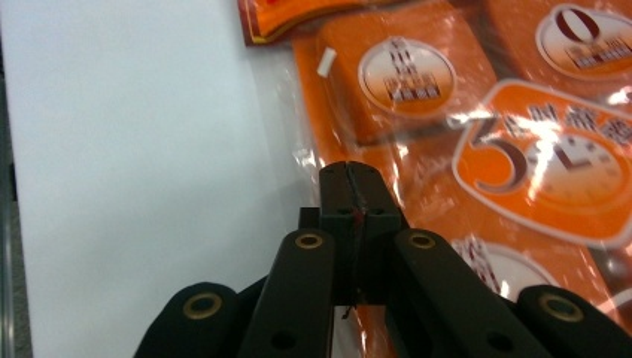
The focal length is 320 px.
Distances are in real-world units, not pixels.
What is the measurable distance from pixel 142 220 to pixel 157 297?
0.031 m

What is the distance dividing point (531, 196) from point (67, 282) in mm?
163

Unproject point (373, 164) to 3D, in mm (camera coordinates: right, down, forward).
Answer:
(19, -5, 108)

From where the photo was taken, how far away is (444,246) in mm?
68

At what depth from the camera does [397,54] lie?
12.6cm

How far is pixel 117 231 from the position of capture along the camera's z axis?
0.126m

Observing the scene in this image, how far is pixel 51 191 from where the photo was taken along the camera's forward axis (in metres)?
0.133

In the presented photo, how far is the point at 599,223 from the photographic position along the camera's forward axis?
95 mm

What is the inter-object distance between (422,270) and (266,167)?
87 millimetres

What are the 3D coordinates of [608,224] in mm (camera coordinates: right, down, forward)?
(86, 13, 95)

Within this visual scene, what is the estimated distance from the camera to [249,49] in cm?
15.8

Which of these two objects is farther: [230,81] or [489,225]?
[230,81]

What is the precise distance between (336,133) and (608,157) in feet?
0.289

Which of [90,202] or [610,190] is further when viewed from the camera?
[90,202]

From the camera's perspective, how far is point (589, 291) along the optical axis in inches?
3.52

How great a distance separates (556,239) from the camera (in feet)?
0.307

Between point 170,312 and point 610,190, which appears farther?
point 610,190

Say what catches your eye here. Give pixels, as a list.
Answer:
- clear orange snack pack (477, 149)
